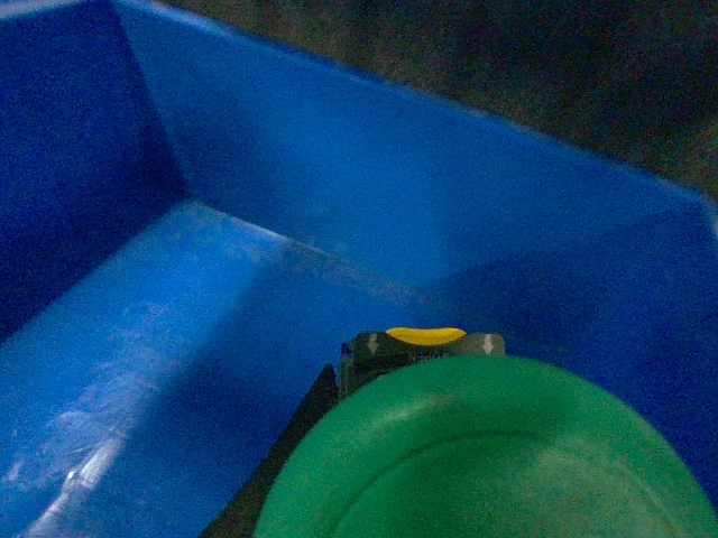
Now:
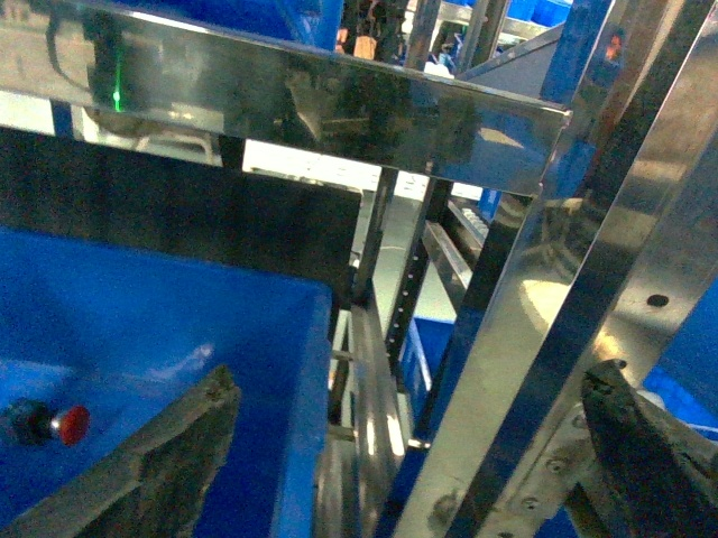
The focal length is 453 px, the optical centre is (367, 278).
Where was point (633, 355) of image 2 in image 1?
out of view
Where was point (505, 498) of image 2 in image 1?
out of view
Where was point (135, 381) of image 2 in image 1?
[364, 274]
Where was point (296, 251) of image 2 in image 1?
[684, 121]
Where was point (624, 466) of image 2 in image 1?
on the gripper
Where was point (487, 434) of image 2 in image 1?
out of view
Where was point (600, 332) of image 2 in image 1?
out of view
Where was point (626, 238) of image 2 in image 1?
out of view
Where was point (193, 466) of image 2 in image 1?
on the gripper
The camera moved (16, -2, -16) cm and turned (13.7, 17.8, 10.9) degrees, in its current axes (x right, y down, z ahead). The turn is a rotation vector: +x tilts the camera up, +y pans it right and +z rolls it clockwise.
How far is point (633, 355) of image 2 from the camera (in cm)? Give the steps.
Match in image 1: out of view, so can't triangulate
Depth by eye: about 28.8 cm
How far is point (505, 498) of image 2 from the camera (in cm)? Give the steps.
Match in image 1: out of view, so can't triangulate
Depth by eye: about 36.7 cm
